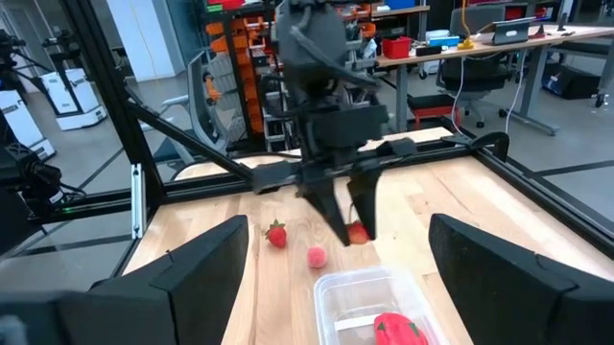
Relative to my fingers, the red toy fruit at pixel (397, 332) is on my right.
To be level with the red toy fruit at pixel (397, 332), the gripper must still advance 14.4 cm.
In tool coordinates, the vertical delta from the gripper's pointing axis to the red toy fruit at pixel (397, 332) is 20.8 cm down.
